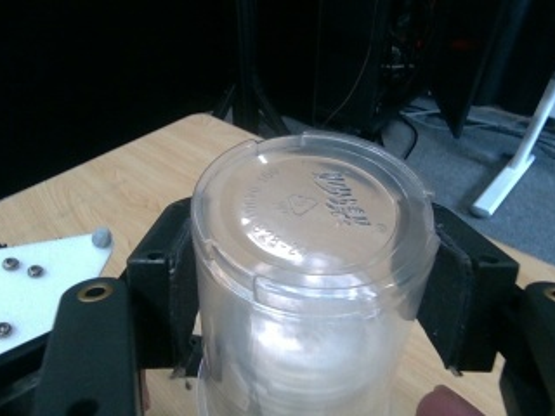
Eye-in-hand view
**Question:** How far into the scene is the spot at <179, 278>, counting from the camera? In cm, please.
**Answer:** 7.6 centimeters

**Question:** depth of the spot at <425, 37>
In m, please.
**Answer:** 1.797 meters

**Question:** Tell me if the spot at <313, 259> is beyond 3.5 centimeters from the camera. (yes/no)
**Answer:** Yes

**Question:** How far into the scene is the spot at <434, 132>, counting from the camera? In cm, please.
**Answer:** 179.2 centimeters

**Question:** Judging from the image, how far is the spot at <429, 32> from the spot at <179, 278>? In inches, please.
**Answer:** 80.2 inches

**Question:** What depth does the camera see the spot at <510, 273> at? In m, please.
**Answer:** 0.073 meters

